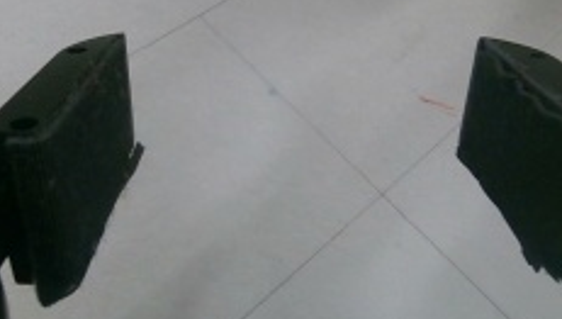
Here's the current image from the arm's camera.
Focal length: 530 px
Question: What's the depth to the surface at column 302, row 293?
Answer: It's 6.0 inches away.

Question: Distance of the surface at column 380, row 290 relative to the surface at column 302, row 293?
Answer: approx 0.9 inches

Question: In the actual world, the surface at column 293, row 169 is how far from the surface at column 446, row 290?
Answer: Somewhere around 2.3 inches.

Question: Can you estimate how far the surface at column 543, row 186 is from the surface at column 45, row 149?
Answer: It's about 3.0 inches.

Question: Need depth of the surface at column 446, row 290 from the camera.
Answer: About 6.2 inches.

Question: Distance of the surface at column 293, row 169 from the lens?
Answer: It's 6.7 inches away.

